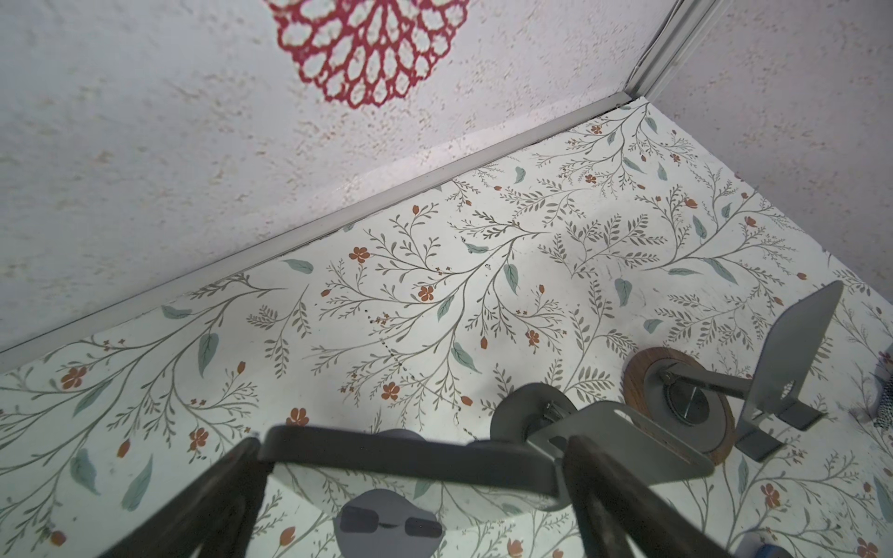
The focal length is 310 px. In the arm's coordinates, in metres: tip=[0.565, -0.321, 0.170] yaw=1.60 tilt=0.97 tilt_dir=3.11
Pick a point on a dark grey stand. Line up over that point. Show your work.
Dark grey stand: at (526, 419)
Where the gripper would land: (425, 452)
Gap right in the picture ~ 0.093 m
Gap up in the picture ~ 0.023 m
Picture right, in the arm's axes = (cos(yaw), sin(yaw)) = (cos(1.60), sin(1.60)) = (-0.029, 1.000)
Picture up, in the arm's axes = (-sin(yaw), cos(yaw)) = (-1.000, -0.029)
Move = gap right * picture right + gap up * picture up = 0.093 * (-0.029, 1.000) + 0.023 * (-1.000, -0.029) = (-0.026, 0.092) m
Goal = tip + move = (0.565, -0.321) + (-0.026, 0.092) = (0.539, -0.229) m
Distance to move = sqrt((-0.026)**2 + 0.092**2) = 0.096 m
Lined up to begin with (within 0.02 m)? 0.096 >= 0.02, so no
